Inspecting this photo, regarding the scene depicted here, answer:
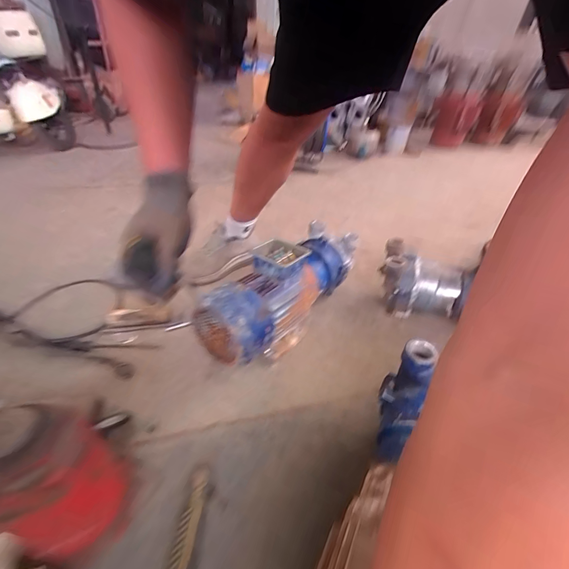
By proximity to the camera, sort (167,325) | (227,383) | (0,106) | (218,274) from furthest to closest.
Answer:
(0,106), (218,274), (167,325), (227,383)

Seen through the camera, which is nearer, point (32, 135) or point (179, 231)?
point (179, 231)

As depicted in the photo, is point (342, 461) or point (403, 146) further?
point (403, 146)

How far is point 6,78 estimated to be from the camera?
1931mm

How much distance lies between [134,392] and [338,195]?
157.3 cm

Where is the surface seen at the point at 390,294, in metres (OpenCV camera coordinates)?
(0.273, 0.025, 0.773)

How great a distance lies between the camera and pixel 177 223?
37.5 centimetres

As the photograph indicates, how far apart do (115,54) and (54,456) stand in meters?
0.443

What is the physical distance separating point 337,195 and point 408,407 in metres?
1.558

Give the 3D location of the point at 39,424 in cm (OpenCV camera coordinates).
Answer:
(-25.3, 14.5, 30.0)

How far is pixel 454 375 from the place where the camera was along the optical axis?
137 mm

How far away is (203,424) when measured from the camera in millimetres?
554

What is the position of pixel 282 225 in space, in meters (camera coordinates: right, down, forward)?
(-0.008, -0.276, 1.389)

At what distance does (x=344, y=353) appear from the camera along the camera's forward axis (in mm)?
712

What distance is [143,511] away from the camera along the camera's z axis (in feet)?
1.429

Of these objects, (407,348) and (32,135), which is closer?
(407,348)

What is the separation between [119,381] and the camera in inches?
24.58

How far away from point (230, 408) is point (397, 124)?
2704mm

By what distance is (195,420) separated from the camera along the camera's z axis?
0.563 metres

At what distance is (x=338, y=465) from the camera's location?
507 millimetres

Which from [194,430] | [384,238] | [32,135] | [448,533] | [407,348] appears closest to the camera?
[448,533]

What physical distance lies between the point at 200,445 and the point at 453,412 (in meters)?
0.504

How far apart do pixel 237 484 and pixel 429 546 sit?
0.436 m
